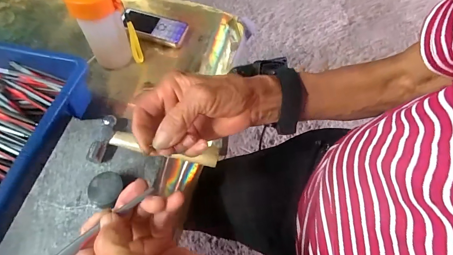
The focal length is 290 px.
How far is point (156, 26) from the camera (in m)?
0.518
